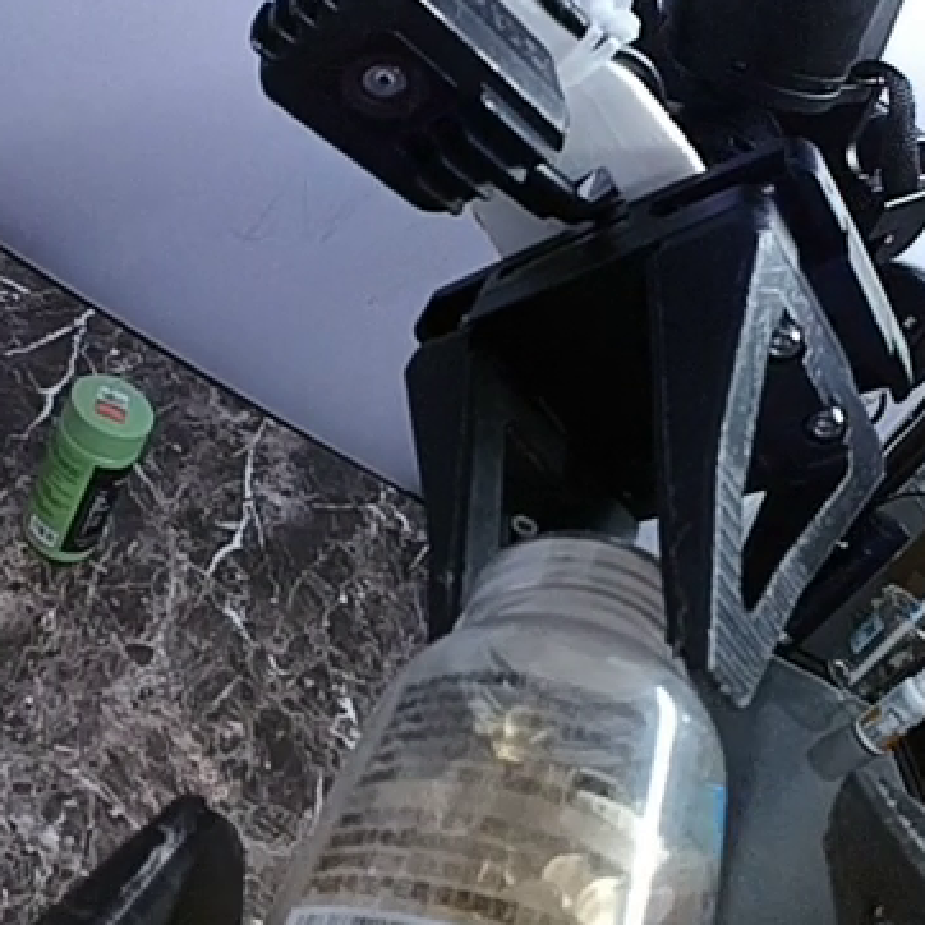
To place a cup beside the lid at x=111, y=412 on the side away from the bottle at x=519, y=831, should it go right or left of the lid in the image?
left
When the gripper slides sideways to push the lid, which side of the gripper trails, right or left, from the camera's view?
right
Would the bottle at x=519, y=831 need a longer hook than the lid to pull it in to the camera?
no
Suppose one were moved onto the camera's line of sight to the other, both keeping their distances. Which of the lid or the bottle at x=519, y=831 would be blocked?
the lid
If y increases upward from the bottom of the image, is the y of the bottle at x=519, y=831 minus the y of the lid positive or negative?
negative
